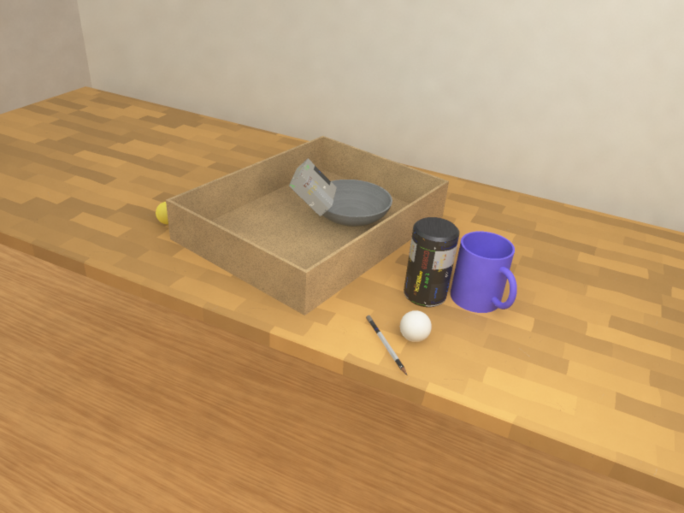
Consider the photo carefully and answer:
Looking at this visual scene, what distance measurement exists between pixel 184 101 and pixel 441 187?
809 mm

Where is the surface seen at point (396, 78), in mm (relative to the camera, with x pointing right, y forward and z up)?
(117, 1242, 383)

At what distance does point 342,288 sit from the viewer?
0.890 m

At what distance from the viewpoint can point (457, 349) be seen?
791 mm

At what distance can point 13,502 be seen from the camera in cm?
126.8

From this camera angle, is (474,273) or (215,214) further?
(215,214)

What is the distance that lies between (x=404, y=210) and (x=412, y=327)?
10.00 inches

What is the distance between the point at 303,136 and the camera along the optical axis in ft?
4.632

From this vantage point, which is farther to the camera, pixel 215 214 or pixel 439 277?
pixel 215 214

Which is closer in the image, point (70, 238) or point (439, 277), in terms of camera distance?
point (439, 277)

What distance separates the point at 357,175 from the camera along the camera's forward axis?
3.890 ft

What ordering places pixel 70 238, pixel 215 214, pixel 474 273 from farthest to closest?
pixel 215 214
pixel 70 238
pixel 474 273

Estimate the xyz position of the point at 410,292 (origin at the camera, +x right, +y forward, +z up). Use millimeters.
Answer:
(102, 861, -54)

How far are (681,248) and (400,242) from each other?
52.4cm

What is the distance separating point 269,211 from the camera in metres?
1.071

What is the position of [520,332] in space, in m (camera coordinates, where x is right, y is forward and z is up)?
(0.256, 0.830, -0.109)

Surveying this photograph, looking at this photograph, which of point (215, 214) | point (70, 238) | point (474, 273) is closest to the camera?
point (474, 273)

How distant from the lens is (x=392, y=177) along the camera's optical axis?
1.133 metres

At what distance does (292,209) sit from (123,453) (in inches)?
30.41

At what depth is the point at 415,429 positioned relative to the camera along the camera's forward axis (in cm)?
150.7

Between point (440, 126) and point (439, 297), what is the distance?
528 mm

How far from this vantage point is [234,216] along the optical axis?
104.7 cm

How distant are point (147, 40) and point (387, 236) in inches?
36.74
